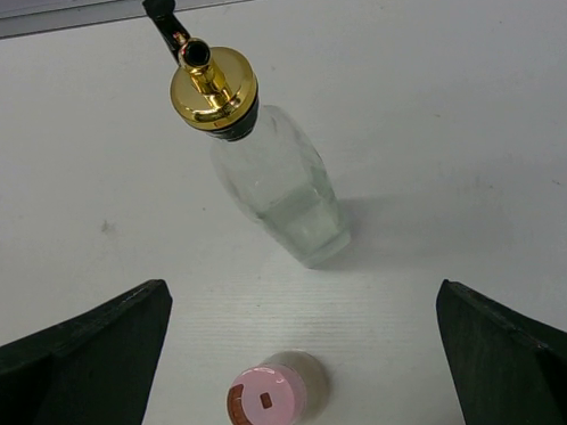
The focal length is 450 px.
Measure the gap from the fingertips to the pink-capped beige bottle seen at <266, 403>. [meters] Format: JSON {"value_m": 0.173}
